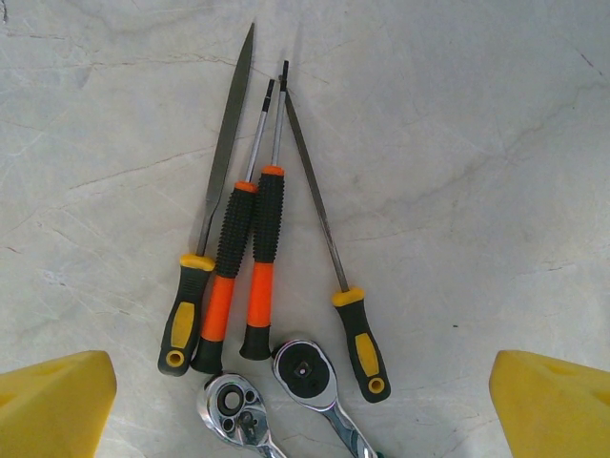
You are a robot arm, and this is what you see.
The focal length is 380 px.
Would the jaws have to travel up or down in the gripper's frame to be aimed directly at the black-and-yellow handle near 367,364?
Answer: Down
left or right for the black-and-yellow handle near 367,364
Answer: Right
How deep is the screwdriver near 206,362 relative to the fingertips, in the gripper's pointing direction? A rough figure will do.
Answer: Approx. 3 in
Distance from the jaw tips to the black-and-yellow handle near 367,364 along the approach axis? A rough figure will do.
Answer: Approx. 3 in
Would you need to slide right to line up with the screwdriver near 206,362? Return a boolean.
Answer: False
